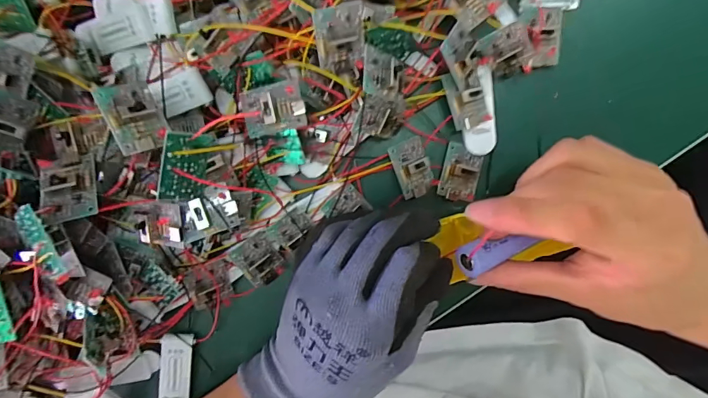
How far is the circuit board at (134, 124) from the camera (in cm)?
19.3
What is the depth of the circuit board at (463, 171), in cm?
26.3
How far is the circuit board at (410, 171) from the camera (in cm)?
25.8
